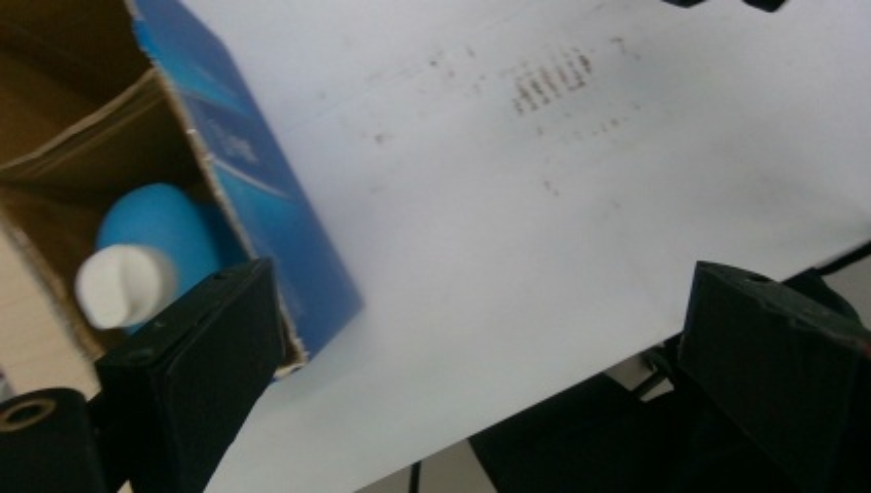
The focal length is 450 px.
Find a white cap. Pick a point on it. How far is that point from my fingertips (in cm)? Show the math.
Where the fingertips would meet: at (473, 276), depth ~ 11.4 cm
White cap: at (126, 280), depth ~ 17.1 cm
Forward = object depth - fingertip depth = 17.1 - 11.4 = 5.7 cm
Right of the fingertips ~ -12.9 cm
Down from the fingertips ~ 0.5 cm
Straight-line distance = sqrt(forward**2 + right**2 + down**2) = sqrt(5.7**2 + (-12.9)**2 + 0.5**2) = 14.1 cm
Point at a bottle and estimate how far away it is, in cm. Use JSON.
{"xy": [167, 241], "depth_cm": 19.7}
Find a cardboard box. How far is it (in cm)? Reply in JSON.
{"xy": [116, 124], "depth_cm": 21.9}
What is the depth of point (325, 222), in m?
0.370
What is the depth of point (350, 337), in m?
0.377
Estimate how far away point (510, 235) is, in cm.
37.3
